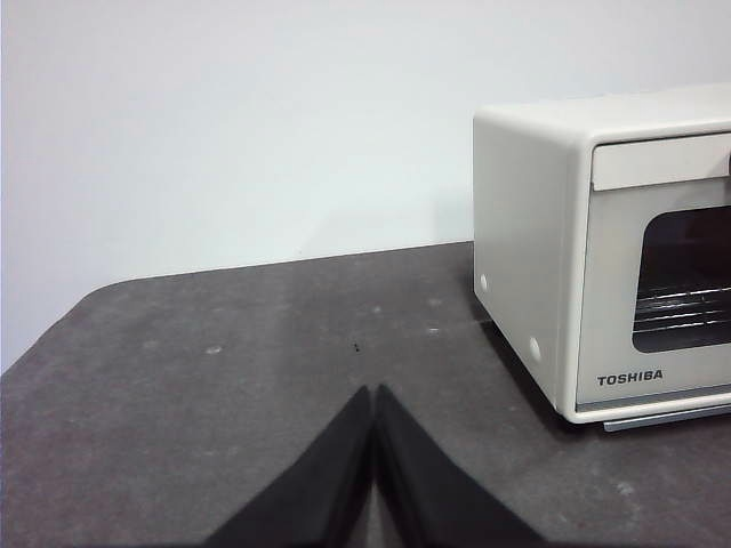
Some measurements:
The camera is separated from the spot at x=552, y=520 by 11.5in.
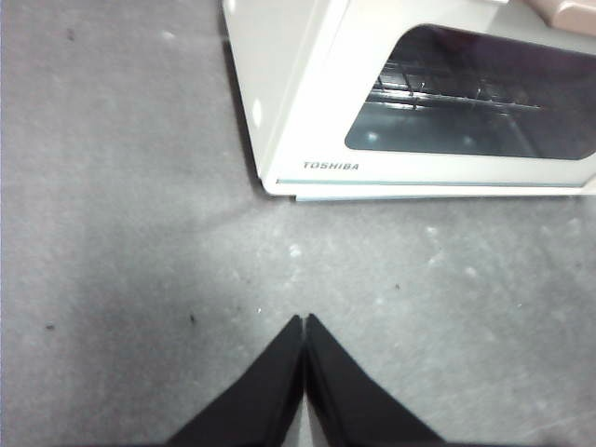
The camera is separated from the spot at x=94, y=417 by 8.3in.
